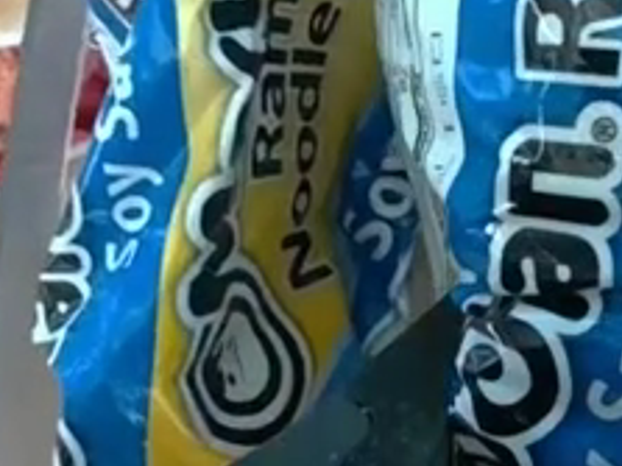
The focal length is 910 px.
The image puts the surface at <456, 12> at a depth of 3in.
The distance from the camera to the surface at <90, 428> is 4in.
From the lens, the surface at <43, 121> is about 7in away.
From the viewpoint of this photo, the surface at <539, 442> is 3in away.
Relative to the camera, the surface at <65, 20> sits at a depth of 7in.
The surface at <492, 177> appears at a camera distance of 3in.
